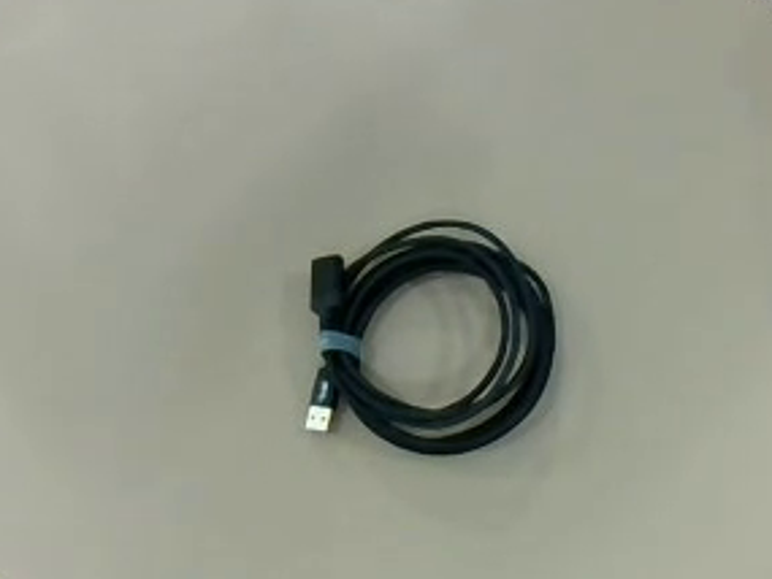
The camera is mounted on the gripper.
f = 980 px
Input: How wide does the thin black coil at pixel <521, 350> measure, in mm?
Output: Around 124 mm, I'd say.
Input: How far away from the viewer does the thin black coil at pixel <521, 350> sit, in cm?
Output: 52.7 cm, roughly.
